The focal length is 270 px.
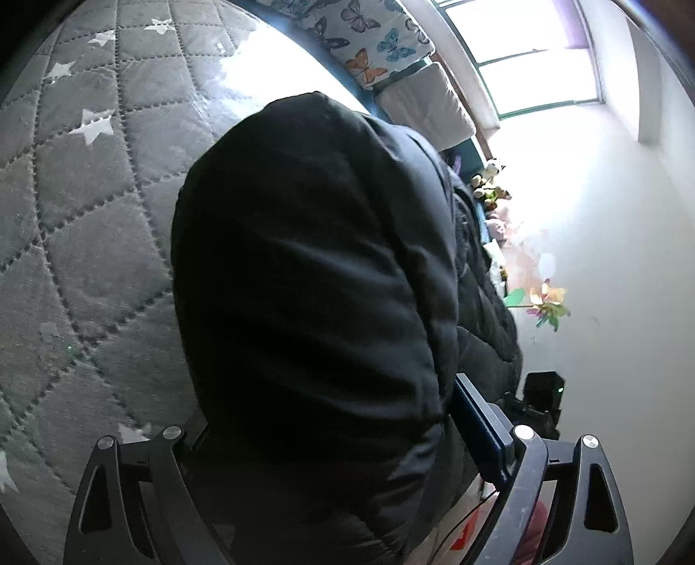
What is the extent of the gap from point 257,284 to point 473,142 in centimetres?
247.3

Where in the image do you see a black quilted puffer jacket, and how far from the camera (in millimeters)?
(313, 278), 74 millimeters

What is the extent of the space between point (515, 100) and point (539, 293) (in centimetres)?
256.6

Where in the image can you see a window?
(529, 57)

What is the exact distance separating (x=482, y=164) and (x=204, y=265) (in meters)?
2.714

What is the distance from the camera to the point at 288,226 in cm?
7.3

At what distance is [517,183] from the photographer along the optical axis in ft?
7.257

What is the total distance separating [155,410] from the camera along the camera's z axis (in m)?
0.225

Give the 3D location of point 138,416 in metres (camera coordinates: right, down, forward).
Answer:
(-0.227, 0.126, 0.207)

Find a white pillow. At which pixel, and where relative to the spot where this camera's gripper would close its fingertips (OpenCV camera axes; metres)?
(429, 104), offset (0.555, -1.341, 1.233)

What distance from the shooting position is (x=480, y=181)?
2.230 metres

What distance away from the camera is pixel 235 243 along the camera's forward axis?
0.073 m

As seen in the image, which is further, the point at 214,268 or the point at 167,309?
the point at 167,309

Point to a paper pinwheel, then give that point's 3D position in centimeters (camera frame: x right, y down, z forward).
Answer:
(542,304), at (151.3, 2.7, 166.2)

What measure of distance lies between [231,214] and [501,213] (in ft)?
9.229

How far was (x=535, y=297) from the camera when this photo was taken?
1.694 meters

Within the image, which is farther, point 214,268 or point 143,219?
point 143,219

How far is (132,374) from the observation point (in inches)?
8.41

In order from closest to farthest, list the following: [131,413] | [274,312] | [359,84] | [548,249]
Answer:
[274,312] < [131,413] < [359,84] < [548,249]

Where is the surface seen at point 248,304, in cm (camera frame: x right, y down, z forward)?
(-2.8, 0.1, 7.3)

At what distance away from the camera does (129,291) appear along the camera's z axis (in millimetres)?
226
